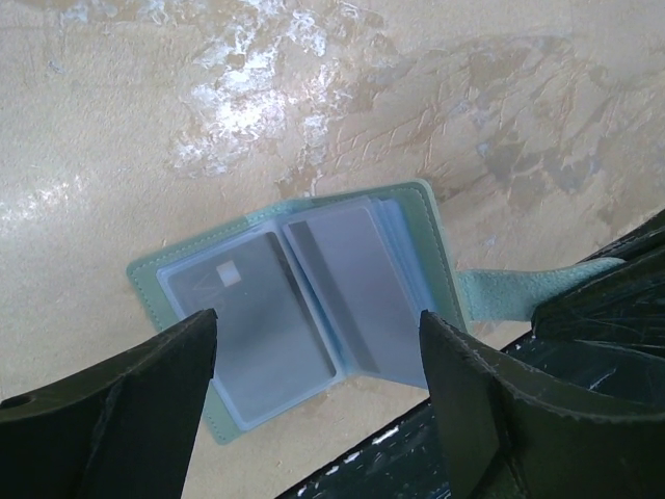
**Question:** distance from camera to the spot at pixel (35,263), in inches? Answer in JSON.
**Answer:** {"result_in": 6.8}

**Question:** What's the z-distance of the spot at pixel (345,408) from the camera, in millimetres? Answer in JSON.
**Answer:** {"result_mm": 232}

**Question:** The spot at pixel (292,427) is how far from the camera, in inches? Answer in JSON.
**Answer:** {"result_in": 8.8}

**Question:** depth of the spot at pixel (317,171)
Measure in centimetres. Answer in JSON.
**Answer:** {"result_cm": 20.1}

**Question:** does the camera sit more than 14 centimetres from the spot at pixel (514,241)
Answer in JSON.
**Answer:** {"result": true}

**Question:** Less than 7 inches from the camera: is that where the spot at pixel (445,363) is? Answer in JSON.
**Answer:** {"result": true}

